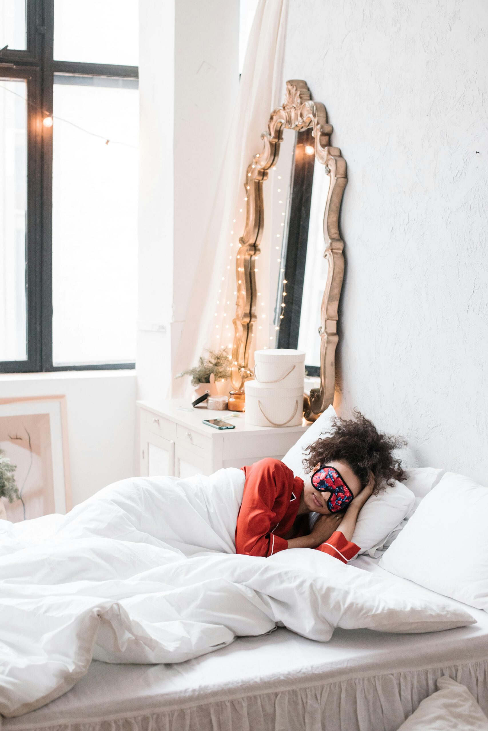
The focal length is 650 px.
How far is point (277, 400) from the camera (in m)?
2.676
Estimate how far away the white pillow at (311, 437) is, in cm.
243.2
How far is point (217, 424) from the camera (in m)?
2.684
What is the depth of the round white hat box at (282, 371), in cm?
266.2
